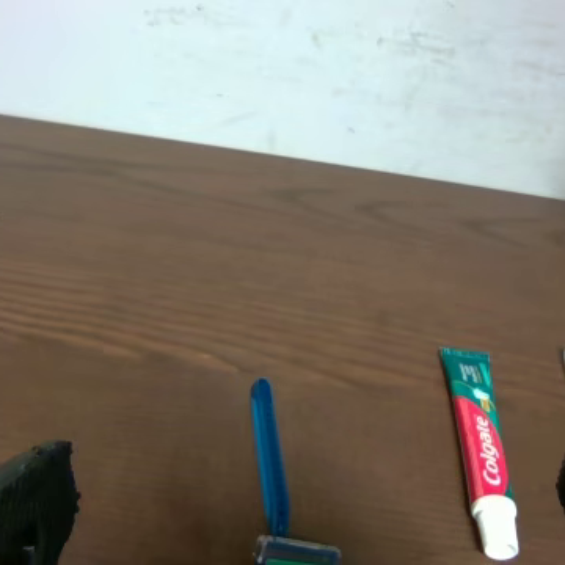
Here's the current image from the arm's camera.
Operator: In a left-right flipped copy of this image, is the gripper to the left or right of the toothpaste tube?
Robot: right
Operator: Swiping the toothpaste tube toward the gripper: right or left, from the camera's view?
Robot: left
